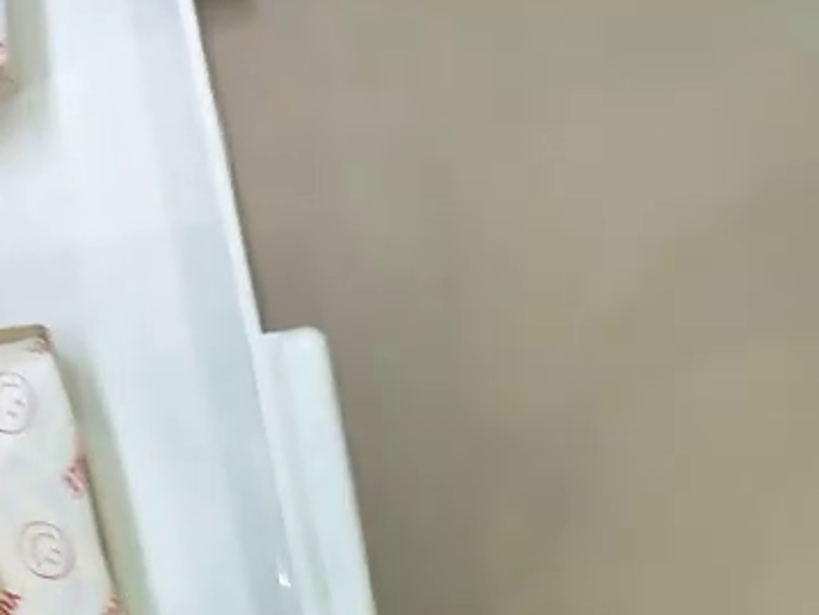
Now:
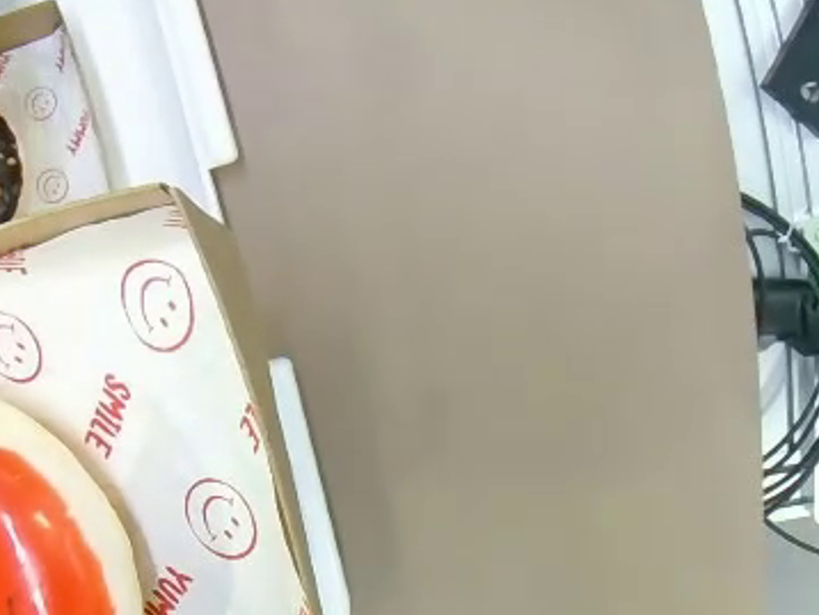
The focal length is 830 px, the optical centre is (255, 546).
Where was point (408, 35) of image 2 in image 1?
out of view
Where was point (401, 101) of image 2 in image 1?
out of view
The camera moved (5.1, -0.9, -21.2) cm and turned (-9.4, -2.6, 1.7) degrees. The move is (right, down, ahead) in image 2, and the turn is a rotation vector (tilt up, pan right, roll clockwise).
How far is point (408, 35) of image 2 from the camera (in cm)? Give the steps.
In image 1: out of view, so can't triangulate
Depth by eye ~ 35.8 cm
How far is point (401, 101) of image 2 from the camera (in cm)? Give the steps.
In image 1: out of view, so can't triangulate
Depth by eye ~ 37.2 cm
